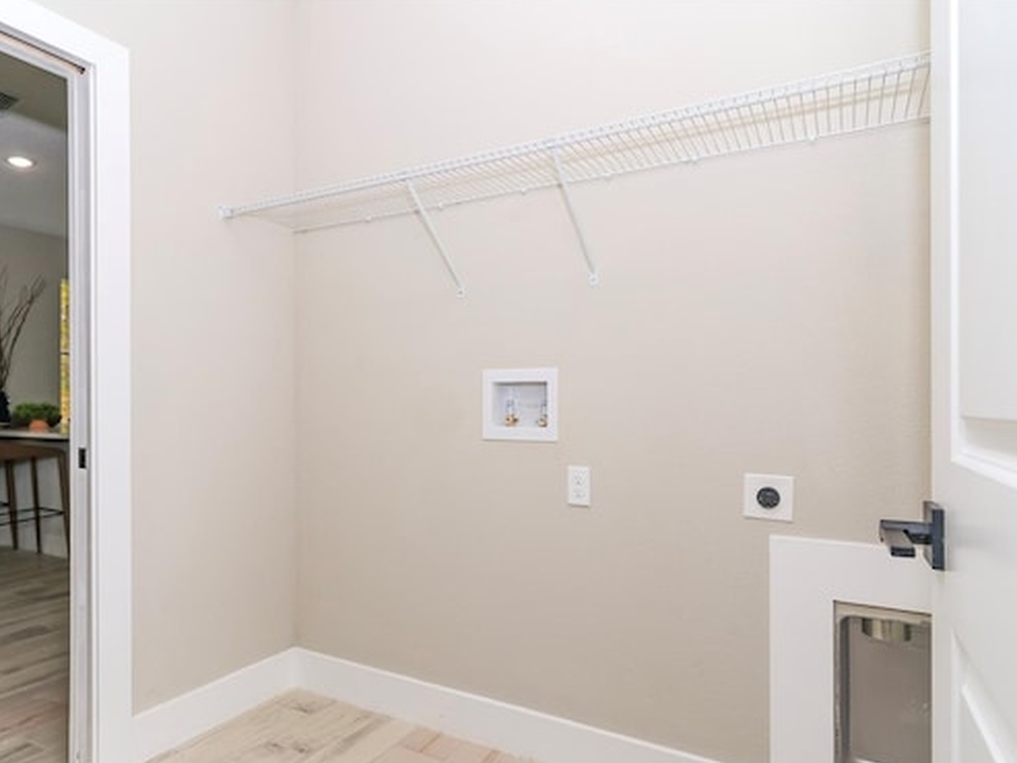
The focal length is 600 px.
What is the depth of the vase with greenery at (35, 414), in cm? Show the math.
Edges: (11, 414), (61, 415)
Real size: about 36.5 cm
Apparent size = sqrt((61 - 11)^2 + (415 - 414)^2) = 50 px
Depth = focal length * real size / apparent size = 600 * 36.5 / 50 = 438.0 cm
